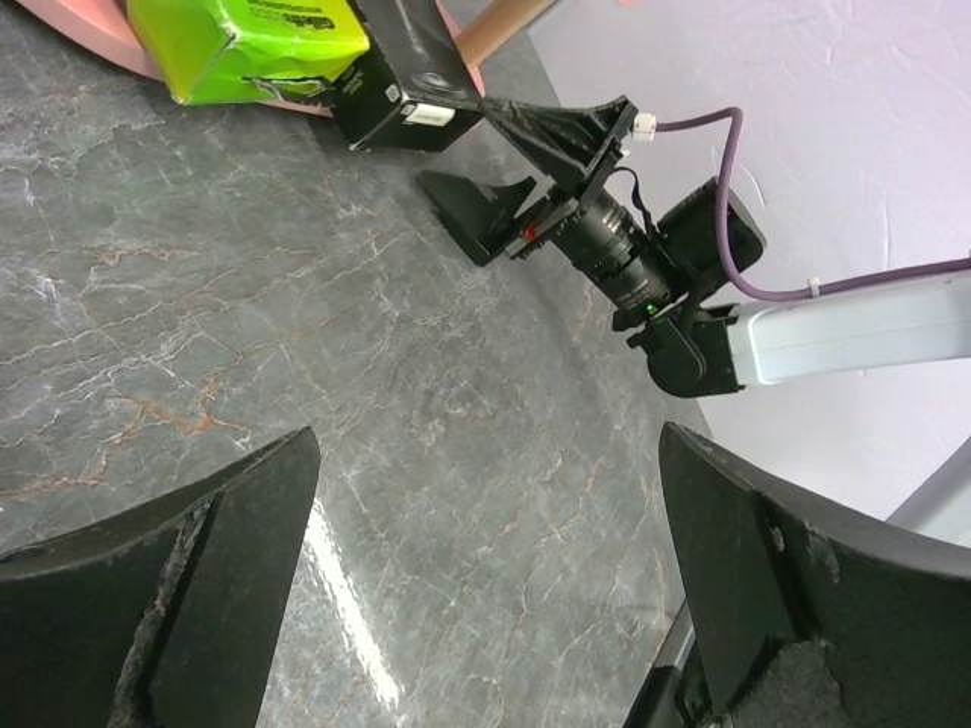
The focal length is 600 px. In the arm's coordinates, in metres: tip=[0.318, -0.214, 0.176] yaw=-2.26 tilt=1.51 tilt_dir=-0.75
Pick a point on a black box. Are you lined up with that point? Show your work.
Black box: pixel (405, 94)
Where the gripper would land if it went straight down: (200, 569)
Error right in the picture ≈ 0.008 m
Error up in the picture ≈ 0.251 m
Picture right, in the arm's axes = (cos(yaw), sin(yaw)) = (cos(-2.26), sin(-2.26)) = (-0.636, -0.772)
Picture up, in the arm's axes = (-sin(yaw), cos(yaw)) = (0.772, -0.636)
Move = error right × picture right + error up × picture up = 0.008 × (-0.636, -0.772) + 0.251 × (0.772, -0.636) = (0.189, -0.166) m
New position = tip + move = (0.318, -0.214) + (0.189, -0.166) = (0.507, -0.380) m
Distance to move = √(0.189² + (-0.166)²) = 0.252 m
Lined up (within 0.02 m)? 0.252 ≥ 0.02, so no
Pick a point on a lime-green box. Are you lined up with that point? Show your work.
Lime-green box: pixel (220, 52)
Where the gripper would land if it went straight down: (200, 569)
Error right in the picture ≈ -0.081 m (measured in the arm's xy plane; from this camera angle, the point appears right of the landing spot)
Error up in the picture ≈ 0.191 m
Picture right, in the arm's axes = (cos(yaw), sin(yaw)) = (cos(-2.26), sin(-2.26)) = (-0.636, -0.772)
Picture up, in the arm's axes = (-sin(yaw), cos(yaw)) = (0.772, -0.636)
Move = error right × picture right + error up × picture up = -0.081 × (-0.636, -0.772) + 0.191 × (0.772, -0.636) = (0.199, -0.059) m
New position = tip + move = (0.318, -0.214) + (0.199, -0.059) = (0.517, -0.273) m
Distance to move = √(0.199² + (-0.059)²) = 0.208 m
Lined up (within 0.02 m)? 0.208 ≥ 0.02, so no
